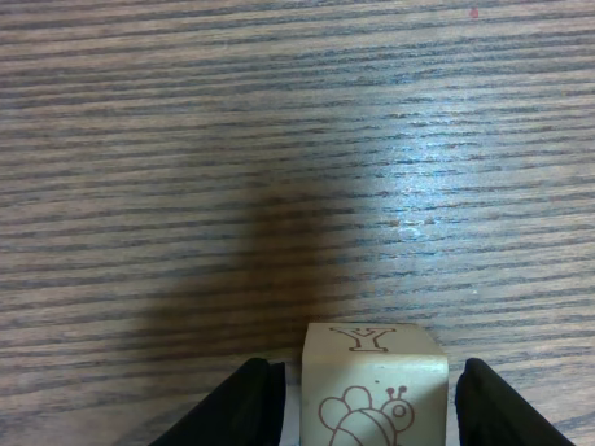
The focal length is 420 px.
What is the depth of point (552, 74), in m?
0.117
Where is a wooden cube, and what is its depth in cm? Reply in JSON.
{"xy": [375, 367], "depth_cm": 8.4}
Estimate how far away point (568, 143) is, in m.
0.118
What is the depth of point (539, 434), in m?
0.063
